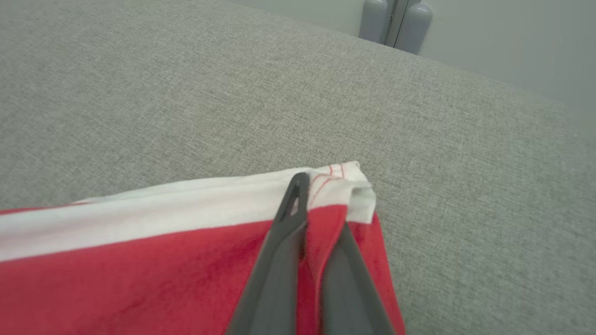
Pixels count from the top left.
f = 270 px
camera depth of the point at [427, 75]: 17.6 cm
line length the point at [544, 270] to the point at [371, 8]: 43.2 cm
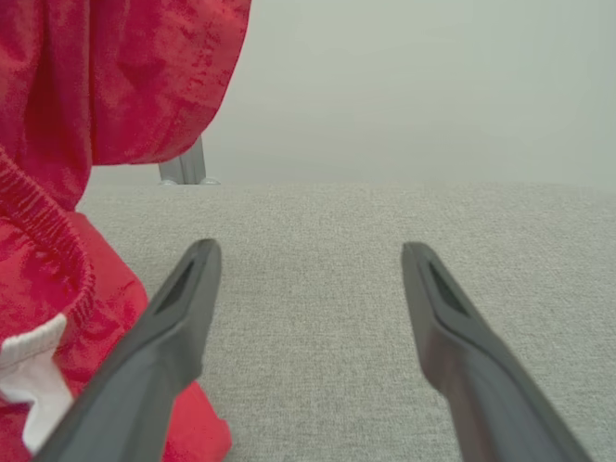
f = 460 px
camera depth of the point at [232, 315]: 27.9 cm
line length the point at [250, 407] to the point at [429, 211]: 24.5 cm
